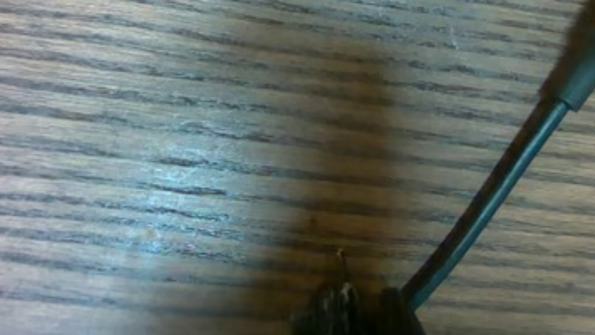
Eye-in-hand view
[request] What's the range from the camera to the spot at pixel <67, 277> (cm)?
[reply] 10.4 centimeters.
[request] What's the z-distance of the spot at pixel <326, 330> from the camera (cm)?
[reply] 7.7 centimeters.
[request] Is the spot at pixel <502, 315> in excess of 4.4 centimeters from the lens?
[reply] Yes.
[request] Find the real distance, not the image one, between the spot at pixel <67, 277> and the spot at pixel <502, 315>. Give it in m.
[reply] 0.080 meters.
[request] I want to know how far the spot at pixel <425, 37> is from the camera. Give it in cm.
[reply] 9.6 centimeters.
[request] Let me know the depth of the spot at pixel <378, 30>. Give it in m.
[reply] 0.097 meters.
